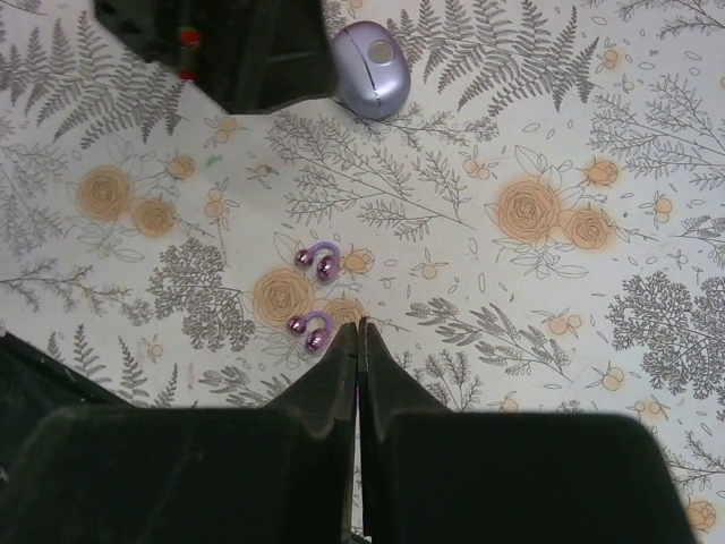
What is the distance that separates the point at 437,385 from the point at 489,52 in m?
0.23

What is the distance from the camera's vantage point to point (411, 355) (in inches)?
11.29

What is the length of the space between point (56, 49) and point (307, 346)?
28.6cm

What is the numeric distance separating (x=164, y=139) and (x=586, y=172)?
29.0cm

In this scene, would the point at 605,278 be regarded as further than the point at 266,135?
No

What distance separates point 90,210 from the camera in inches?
12.09

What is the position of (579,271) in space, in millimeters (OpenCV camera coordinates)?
(141, -4, 288)

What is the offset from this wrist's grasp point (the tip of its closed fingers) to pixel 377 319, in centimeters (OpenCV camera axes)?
(1.1, 0.8, 14.1)

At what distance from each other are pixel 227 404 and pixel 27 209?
0.20 metres

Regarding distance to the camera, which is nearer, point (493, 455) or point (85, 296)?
point (493, 455)

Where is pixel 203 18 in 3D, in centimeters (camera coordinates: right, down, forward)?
(-6.3, -10.2, 17.4)

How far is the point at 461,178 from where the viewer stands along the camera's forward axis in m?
0.30

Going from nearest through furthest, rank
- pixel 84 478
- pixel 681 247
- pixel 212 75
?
pixel 84 478
pixel 212 75
pixel 681 247

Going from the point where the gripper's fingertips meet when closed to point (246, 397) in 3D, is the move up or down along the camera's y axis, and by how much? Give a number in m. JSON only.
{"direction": "down", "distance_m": 0.059}

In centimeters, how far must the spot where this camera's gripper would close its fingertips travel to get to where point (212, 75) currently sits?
12.1

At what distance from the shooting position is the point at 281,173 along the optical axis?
304 mm

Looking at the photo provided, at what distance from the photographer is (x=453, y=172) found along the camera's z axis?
0.30m

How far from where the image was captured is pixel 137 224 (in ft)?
1.00

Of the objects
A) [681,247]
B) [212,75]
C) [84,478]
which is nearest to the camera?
[84,478]

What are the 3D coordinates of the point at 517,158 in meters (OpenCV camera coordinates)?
(0.104, -0.080, 0.298)

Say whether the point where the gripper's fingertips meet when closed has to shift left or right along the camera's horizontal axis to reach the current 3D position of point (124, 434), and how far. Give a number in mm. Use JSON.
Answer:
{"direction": "left", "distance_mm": 16}

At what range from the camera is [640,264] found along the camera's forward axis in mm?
286

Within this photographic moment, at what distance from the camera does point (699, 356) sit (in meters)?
0.28

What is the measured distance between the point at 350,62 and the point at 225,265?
15.5 cm

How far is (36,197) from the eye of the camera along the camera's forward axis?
0.31 metres

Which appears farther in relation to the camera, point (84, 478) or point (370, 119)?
point (370, 119)
